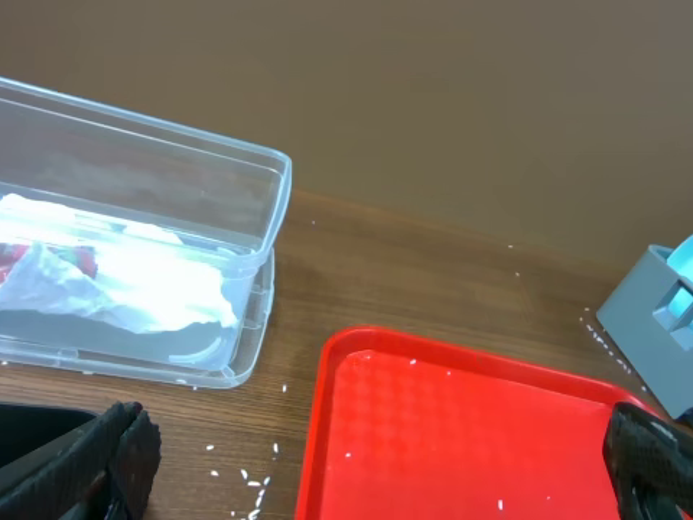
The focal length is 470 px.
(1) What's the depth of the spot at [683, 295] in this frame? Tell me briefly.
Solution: Approximately 441 mm.
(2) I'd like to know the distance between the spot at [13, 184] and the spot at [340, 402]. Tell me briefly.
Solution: About 349 mm, straight-line.
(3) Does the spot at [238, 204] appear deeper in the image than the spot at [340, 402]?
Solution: Yes.
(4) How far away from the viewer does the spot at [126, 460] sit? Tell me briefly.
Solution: Approximately 88 mm.
